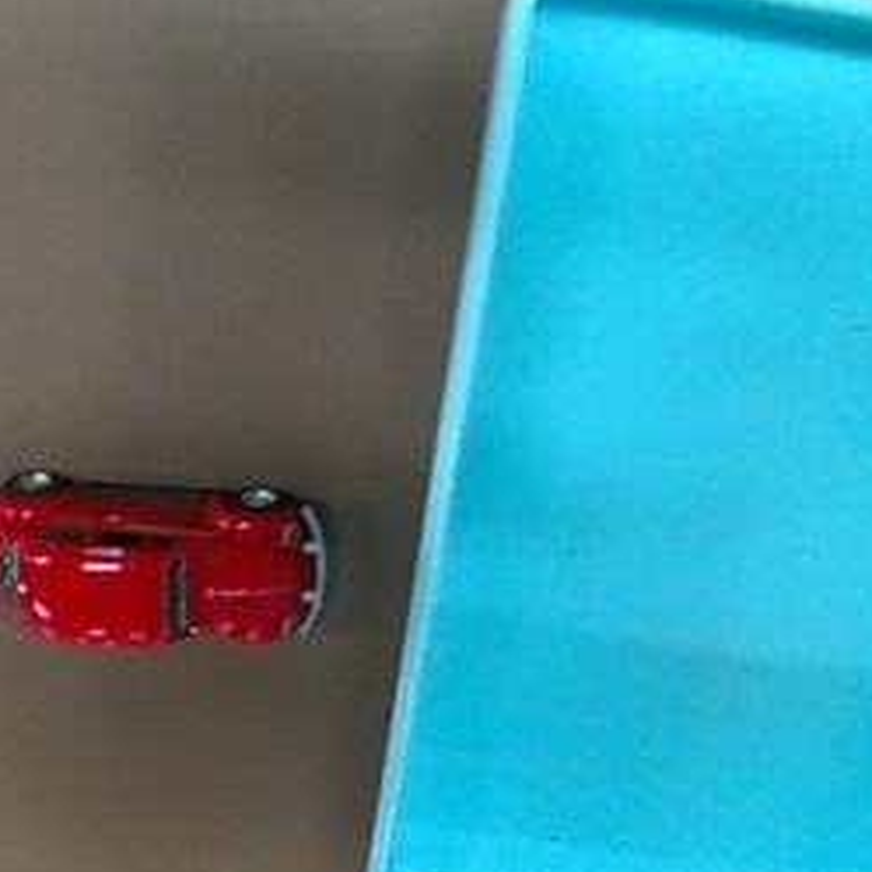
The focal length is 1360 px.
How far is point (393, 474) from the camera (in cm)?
42.2
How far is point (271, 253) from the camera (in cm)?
39.3
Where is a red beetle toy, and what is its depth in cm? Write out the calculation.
Position in the image: (141, 562)
Opposite edges: (131, 646), (143, 489)
Apparent span = sqrt((143 - 131)**2 + (646 - 489)**2) = 157 px
Actual span ~ 4.9 cm
Distance from the camera = focal length * actual span / apparent span = 1360 * 4.9 / 157 = 42.4 cm
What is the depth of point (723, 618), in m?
0.439
